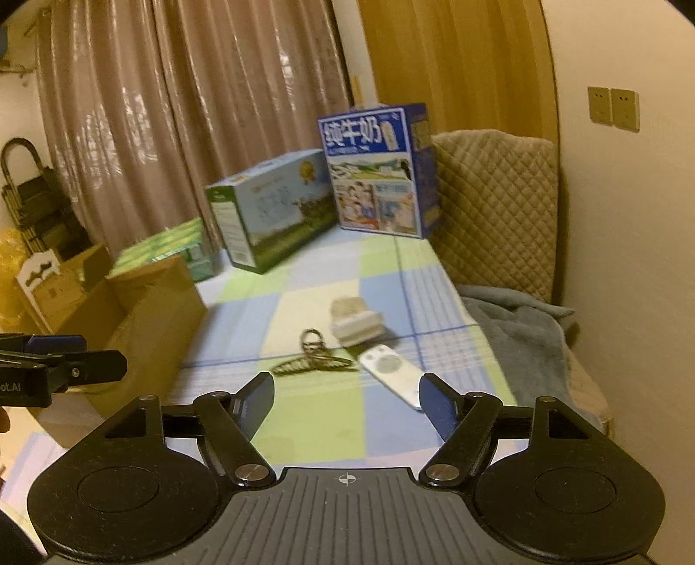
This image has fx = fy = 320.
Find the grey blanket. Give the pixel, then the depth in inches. x=516, y=330, 27.2 inches
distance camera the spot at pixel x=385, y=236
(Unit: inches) 27.9
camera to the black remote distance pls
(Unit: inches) Not in view
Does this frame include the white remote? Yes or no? Yes
